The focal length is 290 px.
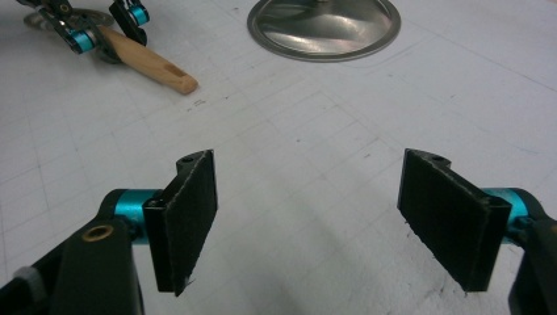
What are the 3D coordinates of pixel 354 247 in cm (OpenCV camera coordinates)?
(3.8, 4.6, 14.4)

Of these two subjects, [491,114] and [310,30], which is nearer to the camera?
[491,114]

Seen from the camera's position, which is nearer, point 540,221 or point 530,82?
point 540,221

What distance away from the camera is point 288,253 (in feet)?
0.471

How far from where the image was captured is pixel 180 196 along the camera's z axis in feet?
0.243

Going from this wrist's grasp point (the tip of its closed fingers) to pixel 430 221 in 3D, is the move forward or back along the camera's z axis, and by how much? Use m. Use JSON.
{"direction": "back", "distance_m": 0.027}

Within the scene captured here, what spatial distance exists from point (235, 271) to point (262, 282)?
0.047 feet

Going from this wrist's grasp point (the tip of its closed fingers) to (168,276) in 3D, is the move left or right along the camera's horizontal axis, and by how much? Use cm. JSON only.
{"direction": "left", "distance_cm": 3.6}

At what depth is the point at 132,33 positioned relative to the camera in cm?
24.5

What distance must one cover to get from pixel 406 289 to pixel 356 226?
0.036 meters

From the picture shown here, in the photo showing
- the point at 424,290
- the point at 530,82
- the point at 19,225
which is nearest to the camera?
the point at 424,290

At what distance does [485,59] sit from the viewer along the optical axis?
229 mm

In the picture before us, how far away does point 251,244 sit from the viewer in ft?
0.485

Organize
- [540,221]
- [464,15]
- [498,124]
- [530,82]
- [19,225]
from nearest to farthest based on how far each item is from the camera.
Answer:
[540,221] < [19,225] < [498,124] < [530,82] < [464,15]

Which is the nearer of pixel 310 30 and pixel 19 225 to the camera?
pixel 19 225

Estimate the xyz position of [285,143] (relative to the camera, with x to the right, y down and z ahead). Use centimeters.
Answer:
(0.5, -0.9, 18.8)

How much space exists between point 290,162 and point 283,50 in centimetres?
11.8

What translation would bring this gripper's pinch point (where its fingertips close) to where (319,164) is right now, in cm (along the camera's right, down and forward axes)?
(1.7, -0.2, 6.3)

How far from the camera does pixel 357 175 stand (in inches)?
6.67

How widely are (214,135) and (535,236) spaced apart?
6.68 inches

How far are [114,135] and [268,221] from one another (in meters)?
0.129

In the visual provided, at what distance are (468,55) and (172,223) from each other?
26.5cm

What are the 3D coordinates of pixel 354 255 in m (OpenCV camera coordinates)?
(0.038, 0.049, 0.141)

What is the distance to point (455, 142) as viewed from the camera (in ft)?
0.591

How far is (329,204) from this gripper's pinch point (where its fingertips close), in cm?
5.5

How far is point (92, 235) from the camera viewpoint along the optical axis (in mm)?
60

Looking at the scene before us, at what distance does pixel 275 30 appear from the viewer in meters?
0.263
